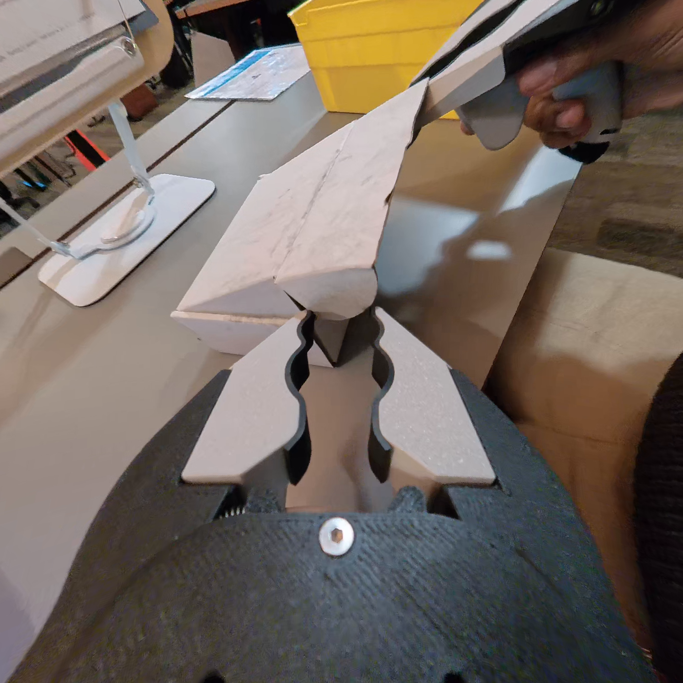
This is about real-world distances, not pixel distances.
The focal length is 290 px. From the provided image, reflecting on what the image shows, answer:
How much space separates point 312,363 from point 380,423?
129 millimetres

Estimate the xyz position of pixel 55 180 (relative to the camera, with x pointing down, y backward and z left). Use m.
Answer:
(-1.653, -2.935, 2.932)

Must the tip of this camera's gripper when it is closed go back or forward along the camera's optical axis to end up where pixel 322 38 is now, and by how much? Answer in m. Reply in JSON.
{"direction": "forward", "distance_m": 0.180}

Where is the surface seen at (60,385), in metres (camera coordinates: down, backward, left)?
(0.040, -0.263, 0.258)

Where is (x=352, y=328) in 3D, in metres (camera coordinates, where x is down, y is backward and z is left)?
(-0.009, -0.214, -0.008)

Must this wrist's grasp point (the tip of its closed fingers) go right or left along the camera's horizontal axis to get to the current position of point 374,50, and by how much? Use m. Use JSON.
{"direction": "right", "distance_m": 0.035}

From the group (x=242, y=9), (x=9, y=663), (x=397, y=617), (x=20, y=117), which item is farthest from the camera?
(x=242, y=9)

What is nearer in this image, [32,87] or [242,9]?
[32,87]

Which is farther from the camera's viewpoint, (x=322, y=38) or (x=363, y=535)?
(x=322, y=38)

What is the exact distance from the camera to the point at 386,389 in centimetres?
8.8

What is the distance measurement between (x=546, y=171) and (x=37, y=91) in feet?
1.385

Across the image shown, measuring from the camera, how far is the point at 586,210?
110.0 cm

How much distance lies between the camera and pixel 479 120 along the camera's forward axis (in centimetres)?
18.2

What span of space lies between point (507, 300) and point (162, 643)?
21.7cm

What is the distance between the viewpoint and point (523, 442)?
7.2 cm

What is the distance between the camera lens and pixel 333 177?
0.161 metres

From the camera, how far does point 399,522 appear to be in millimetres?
52

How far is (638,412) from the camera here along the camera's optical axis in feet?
0.636

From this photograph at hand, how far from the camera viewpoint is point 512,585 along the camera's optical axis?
0.146 feet

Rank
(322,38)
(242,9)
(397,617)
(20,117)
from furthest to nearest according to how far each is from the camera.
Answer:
(242,9)
(322,38)
(20,117)
(397,617)

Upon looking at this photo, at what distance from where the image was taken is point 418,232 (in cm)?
24.7

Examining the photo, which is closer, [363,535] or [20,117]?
[363,535]

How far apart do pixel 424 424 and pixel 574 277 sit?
0.294m

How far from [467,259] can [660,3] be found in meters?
0.141

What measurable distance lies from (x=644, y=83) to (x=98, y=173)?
0.749 m

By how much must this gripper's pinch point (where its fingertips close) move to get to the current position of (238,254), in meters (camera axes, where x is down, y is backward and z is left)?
(-0.038, -0.020, 0.062)

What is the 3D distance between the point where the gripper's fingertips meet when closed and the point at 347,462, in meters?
0.086
